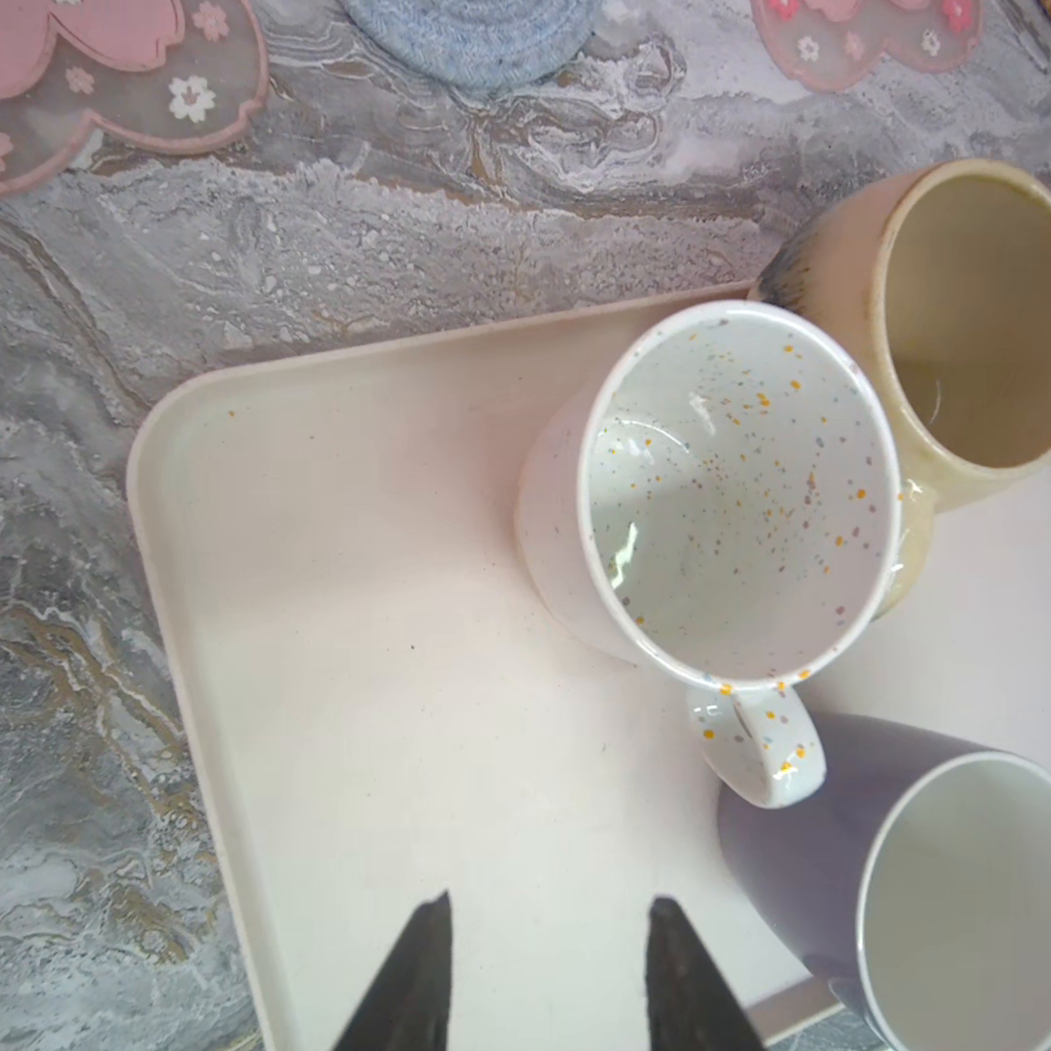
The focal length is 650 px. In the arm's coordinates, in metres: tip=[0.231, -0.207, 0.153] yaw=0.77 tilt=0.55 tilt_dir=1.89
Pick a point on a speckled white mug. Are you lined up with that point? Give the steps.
Speckled white mug: at (707, 488)
Where the gripper would land: (441, 726)
Gap right in the picture ≈ 0.101 m
Gap up in the picture ≈ 0.081 m
Picture right, in the arm's axes = (cos(yaw), sin(yaw)) = (cos(0.77), sin(0.77)) = (0.718, 0.696)
Picture up, in the arm's axes = (-sin(yaw), cos(yaw)) = (-0.696, 0.718)
Move = gap right * picture right + gap up * picture up = 0.101 * (0.718, 0.696) + 0.081 * (-0.696, 0.718) = (0.016, 0.128) m
Goal = tip + move = (0.231, -0.207) + (0.016, 0.128) = (0.247, -0.079) m
Length of the move = sqrt(0.016^2 + 0.128^2) = 0.129 m
Lined up (within 0.02 m)? 0.129 >= 0.02, so no
